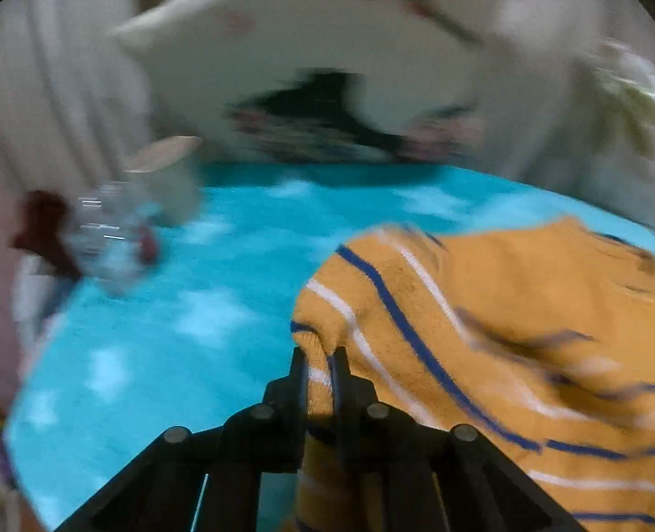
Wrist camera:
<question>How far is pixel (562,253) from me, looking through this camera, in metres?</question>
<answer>Depth: 0.16 metres.</answer>
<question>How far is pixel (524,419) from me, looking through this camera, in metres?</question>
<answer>Depth: 0.10 metres.</answer>
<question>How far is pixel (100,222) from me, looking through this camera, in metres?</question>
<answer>Depth: 0.18 metres.</answer>
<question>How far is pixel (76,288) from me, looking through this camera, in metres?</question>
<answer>Depth: 0.22 metres.</answer>
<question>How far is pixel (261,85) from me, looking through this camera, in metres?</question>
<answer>Depth: 0.22 metres.</answer>
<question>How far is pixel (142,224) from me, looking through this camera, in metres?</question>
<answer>Depth: 0.22 metres.</answer>
